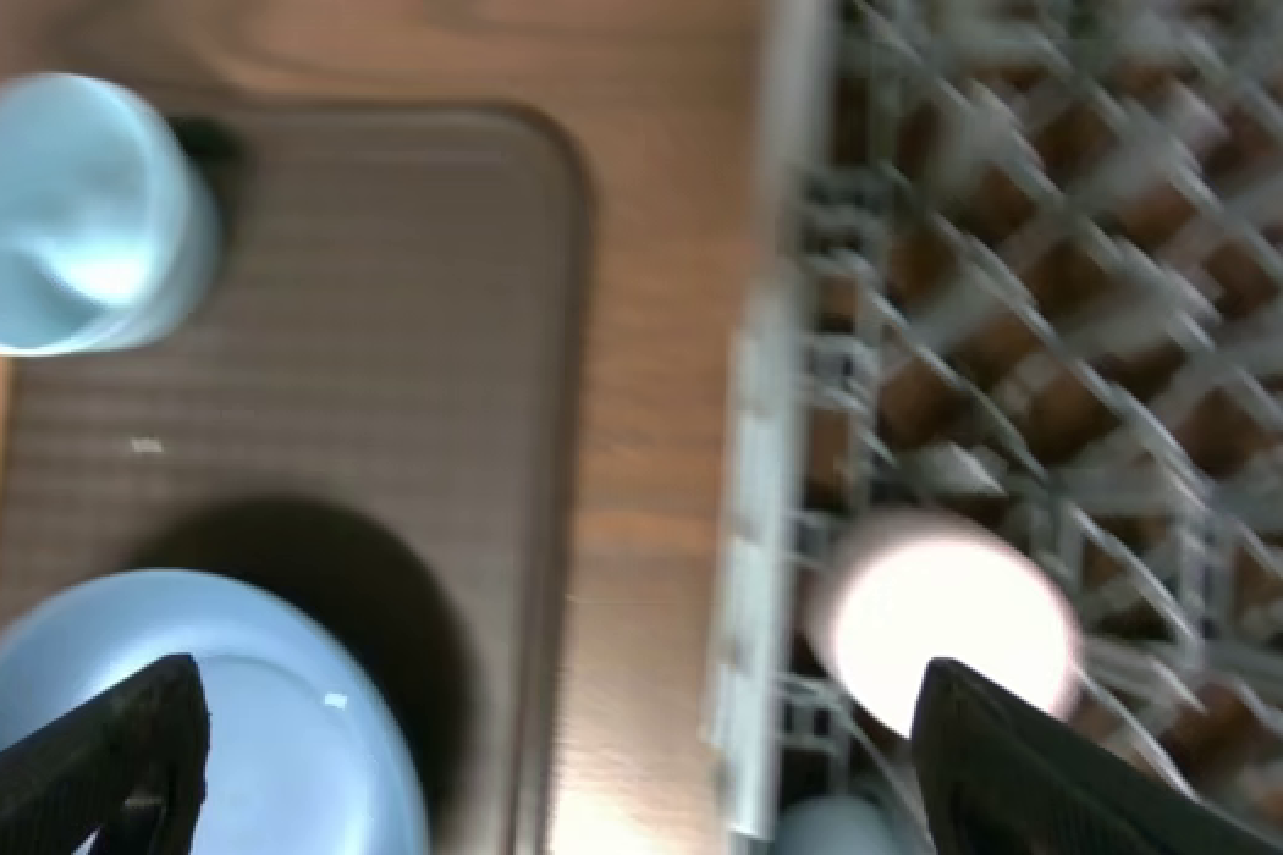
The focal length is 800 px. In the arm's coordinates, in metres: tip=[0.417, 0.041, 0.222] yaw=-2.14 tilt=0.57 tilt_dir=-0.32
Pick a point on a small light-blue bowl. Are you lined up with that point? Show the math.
Small light-blue bowl: pixel (316, 809)
Going straight down, the gripper lands at: (663, 592)
Offset right in the picture: about -0.144 m
Offset up in the picture: about -0.092 m
Picture right, in the arm's axes = (cos(yaw), sin(yaw)) = (cos(-2.14), sin(-2.14)) = (-0.539, -0.842)
Picture up, in the arm's axes = (-sin(yaw), cos(yaw)) = (0.842, -0.539)
Move = offset right * picture right + offset up * picture up = -0.144 * (-0.539, -0.842) + (-0.092) * (0.842, -0.539) = (0.000, 0.171) m
New position = tip + move = (0.417, 0.041) + (0.000, 0.171) = (0.417, 0.212) m
Length of the move = sqrt(0.000^2 + 0.171^2) = 0.171 m
Lined up (within 0.02 m)? 0.171 >= 0.02, so no
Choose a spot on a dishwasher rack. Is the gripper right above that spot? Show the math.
Dishwasher rack: pixel (1162, 533)
Going straight down, the gripper lands at: (663, 592)
Offset right in the picture: about 0.179 m
Offset up in the picture: about 0.024 m
Picture right, in the arm's axes = (cos(yaw), sin(yaw)) = (cos(-2.14), sin(-2.14)) = (-0.539, -0.842)
Picture up, in the arm's axes = (-sin(yaw), cos(yaw)) = (0.842, -0.539)
Move = offset right * picture right + offset up * picture up = 0.179 * (-0.539, -0.842) + 0.024 * (0.842, -0.539) = (-0.076, -0.164) m
New position = tip + move = (0.417, 0.041) + (-0.076, -0.164) = (0.341, -0.123) m
Length of the move = sqrt((-0.076)^2 + (-0.164)^2) = 0.181 m
Lined up (within 0.02 m)? 0.181 >= 0.02, so no
